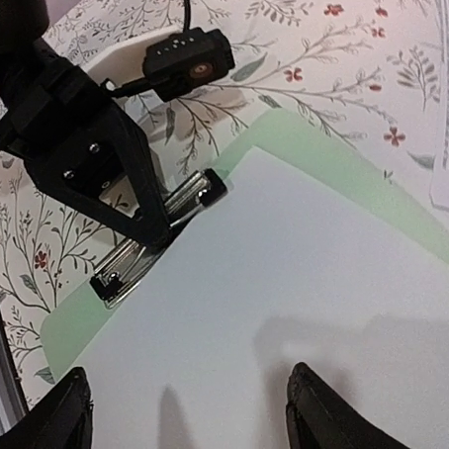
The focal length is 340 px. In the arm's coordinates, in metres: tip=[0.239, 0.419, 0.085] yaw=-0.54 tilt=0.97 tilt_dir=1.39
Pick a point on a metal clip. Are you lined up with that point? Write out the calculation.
Metal clip: at (125, 266)
Where the gripper would land if lowered straight down: (256, 373)
Gap right in the picture ~ -0.069 m
Gap up in the picture ~ 0.062 m
Picture right, in the arm's axes = (cos(yaw), sin(yaw)) = (cos(-0.54), sin(-0.54)) = (0.858, -0.514)
Picture up, in the arm's axes = (-sin(yaw), cos(yaw)) = (0.514, 0.858)
Move = gap right * picture right + gap up * picture up = -0.069 * (0.858, -0.514) + 0.062 * (0.514, 0.858) = (-0.027, 0.089) m
Target = tip + move = (0.239, 0.419) + (-0.027, 0.089) = (0.212, 0.508) m
Distance to move = sqrt((-0.027)**2 + 0.089**2) = 0.093 m
Lined up (within 0.02 m)? 0.093 >= 0.02, so no
